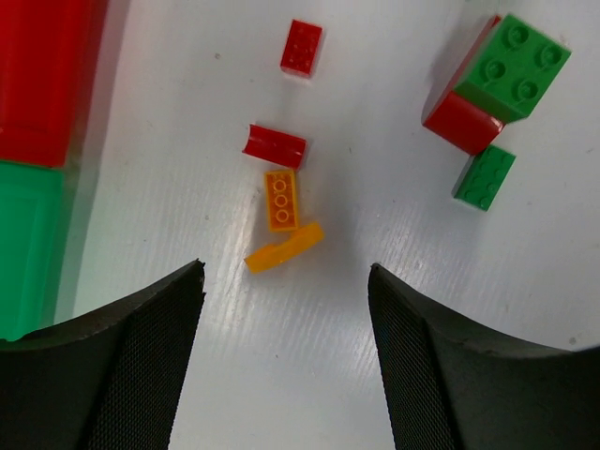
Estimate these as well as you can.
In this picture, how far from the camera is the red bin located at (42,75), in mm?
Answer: 166 mm
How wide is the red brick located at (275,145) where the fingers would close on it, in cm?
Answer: 1.6 cm
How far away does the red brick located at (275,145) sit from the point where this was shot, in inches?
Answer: 7.5 in
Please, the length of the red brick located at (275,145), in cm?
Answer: 3.2 cm
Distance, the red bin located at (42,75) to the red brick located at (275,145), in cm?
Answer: 11.1 cm
